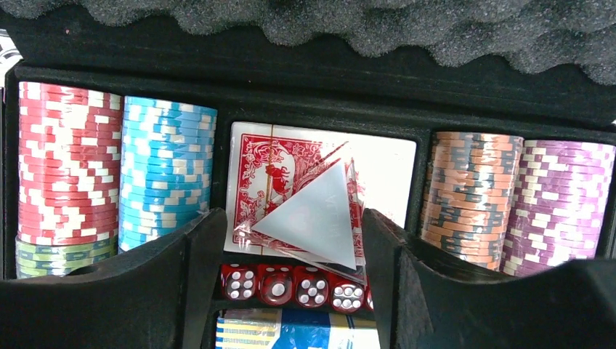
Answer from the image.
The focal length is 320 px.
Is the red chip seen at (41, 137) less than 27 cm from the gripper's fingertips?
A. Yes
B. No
A.
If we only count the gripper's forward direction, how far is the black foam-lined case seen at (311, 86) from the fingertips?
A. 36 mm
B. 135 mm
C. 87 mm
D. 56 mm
A.
